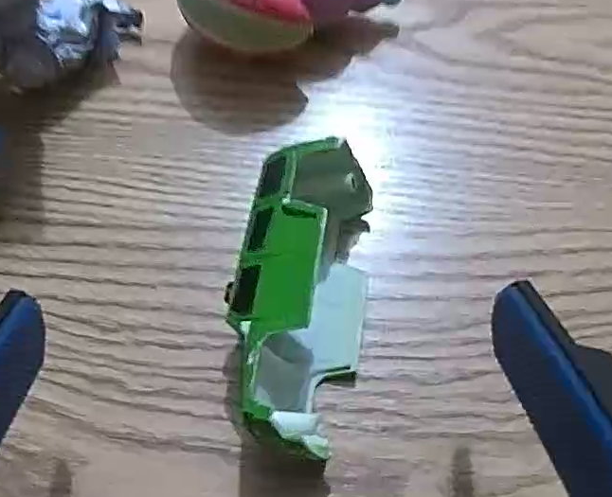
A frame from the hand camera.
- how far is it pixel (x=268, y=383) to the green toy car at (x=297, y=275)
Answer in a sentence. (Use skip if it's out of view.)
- Pixel (x=268, y=383) and the green toy car at (x=297, y=275) are 2.5 centimetres apart.
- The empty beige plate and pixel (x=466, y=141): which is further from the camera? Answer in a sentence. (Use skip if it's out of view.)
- skip
